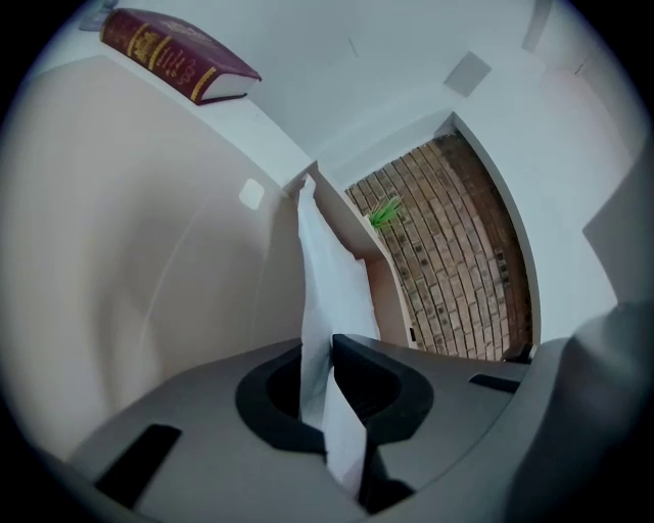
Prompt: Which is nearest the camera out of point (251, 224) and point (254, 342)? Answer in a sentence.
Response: Of point (251, 224) and point (254, 342), the one in front from the camera's view is point (254, 342).

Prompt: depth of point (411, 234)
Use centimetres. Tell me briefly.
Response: Point (411, 234) is at a depth of 74.1 cm.

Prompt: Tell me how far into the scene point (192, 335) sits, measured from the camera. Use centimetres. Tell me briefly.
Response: The depth at point (192, 335) is 5.5 cm.

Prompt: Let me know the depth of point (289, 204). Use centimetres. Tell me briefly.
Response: The range from the camera to point (289, 204) is 16.9 cm.

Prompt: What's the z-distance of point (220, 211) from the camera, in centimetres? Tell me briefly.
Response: The range from the camera to point (220, 211) is 9.2 cm.

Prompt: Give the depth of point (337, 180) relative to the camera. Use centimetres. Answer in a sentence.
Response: In this image, the depth of point (337, 180) is roughly 77.5 cm.

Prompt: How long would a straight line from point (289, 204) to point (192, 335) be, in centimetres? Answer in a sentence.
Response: A straight line from point (289, 204) to point (192, 335) would be 15.3 cm long.

